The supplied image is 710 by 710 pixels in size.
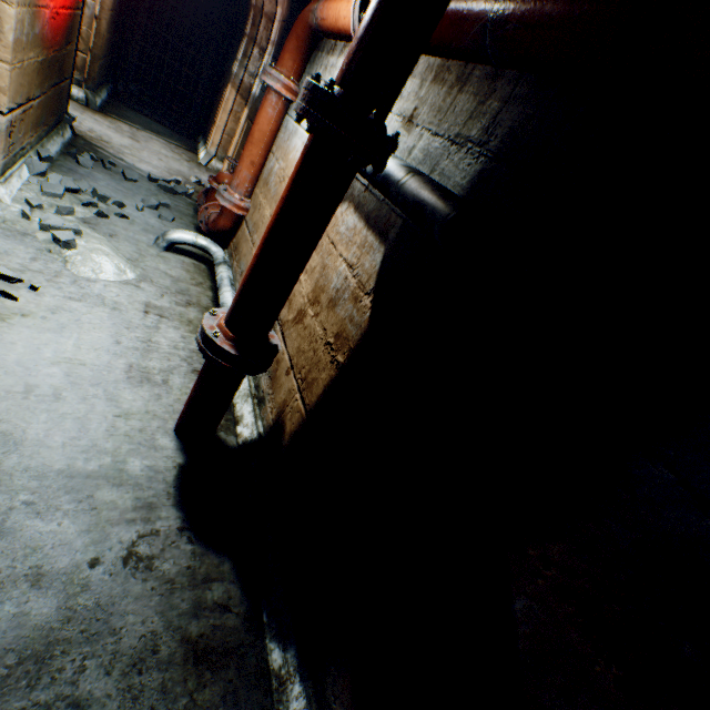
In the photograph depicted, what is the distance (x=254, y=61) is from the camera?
575 centimetres

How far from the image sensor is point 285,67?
285 centimetres

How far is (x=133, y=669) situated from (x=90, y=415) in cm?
115

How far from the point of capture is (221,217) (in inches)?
137

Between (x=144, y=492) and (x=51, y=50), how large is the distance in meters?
3.80

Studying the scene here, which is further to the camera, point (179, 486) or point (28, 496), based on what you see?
point (179, 486)

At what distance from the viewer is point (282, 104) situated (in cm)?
300

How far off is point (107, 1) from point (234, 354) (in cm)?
651

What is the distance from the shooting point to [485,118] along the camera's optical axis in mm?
1240

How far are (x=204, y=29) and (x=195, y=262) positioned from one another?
8557mm

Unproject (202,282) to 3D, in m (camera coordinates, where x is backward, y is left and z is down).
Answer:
(-3.38, 1.45, -0.69)

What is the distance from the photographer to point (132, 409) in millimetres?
1979

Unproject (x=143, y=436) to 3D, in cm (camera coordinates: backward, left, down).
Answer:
(-190, 113, 44)

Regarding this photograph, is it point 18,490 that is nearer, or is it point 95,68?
point 18,490

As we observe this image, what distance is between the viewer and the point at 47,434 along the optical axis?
165 cm

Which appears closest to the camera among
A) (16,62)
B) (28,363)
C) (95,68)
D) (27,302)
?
(28,363)

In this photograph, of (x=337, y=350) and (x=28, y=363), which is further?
(x=28, y=363)

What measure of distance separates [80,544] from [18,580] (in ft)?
0.64

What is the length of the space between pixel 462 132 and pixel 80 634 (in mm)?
2245

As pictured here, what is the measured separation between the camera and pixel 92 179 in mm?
3744

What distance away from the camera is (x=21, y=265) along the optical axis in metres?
2.33

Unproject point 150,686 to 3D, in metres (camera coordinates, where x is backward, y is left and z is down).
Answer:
(-1.23, 0.71, 1.14)

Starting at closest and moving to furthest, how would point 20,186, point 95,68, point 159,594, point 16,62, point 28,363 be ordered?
point 159,594
point 28,363
point 16,62
point 20,186
point 95,68
